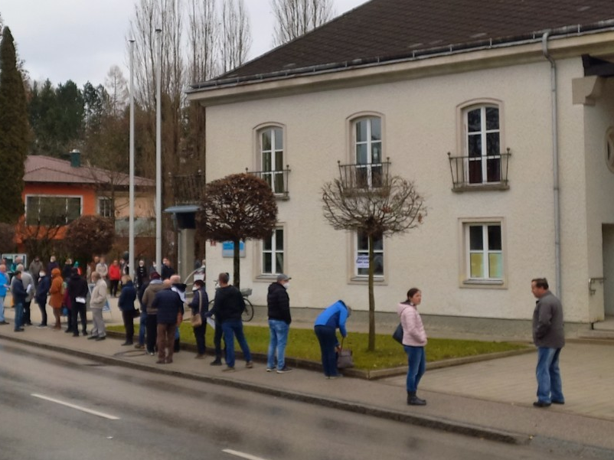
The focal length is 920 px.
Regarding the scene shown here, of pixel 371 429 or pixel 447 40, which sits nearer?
pixel 371 429

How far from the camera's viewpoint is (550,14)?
2170cm

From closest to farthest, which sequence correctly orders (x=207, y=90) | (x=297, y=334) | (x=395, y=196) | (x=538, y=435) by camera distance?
(x=538, y=435)
(x=395, y=196)
(x=297, y=334)
(x=207, y=90)

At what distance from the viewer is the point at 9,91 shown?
48.0 meters

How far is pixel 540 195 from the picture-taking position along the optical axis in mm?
21015

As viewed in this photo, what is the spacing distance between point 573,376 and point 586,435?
15.1 feet

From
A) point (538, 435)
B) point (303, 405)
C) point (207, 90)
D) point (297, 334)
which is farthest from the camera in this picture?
point (207, 90)

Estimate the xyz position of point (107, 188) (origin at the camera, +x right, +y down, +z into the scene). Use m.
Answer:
(-10.29, -2.13, 47.14)

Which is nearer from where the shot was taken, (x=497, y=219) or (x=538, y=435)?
(x=538, y=435)

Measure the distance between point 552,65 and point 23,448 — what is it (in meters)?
15.0

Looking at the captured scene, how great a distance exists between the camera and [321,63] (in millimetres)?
24938

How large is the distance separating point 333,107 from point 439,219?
14.2ft

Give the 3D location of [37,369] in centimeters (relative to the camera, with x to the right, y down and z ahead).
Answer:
(-498, 259, 1693)

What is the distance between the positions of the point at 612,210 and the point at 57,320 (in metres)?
14.0

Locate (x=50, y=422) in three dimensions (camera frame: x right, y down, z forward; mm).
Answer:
(-3220, 2420, 11524)

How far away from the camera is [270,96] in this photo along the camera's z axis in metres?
25.9

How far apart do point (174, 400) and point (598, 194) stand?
11.5m

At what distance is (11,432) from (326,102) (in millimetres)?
15613

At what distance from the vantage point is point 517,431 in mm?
11438

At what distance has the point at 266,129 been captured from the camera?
26.3 m

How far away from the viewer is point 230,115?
2682 centimetres

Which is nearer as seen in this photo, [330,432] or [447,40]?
[330,432]

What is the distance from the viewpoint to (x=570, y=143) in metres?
20.6
